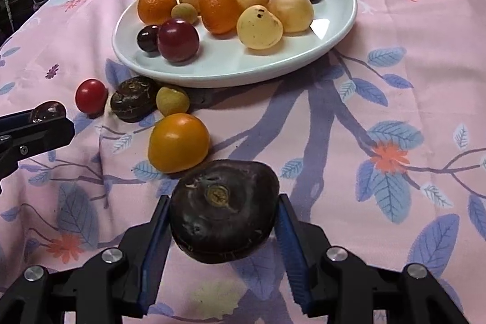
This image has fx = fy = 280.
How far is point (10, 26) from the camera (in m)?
1.316
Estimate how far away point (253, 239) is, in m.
0.098
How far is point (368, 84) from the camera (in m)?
0.204
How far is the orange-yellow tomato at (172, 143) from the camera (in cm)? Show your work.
Physical size ≈ 4.2 cm
Endpoints: (148, 150), (209, 134)
Apparent size = √((209 − 148)² + (150 − 134)²) = 63 px
Distance = focal length × physical size / apparent size = 280 × 4.2 / 63 = 18.7 cm
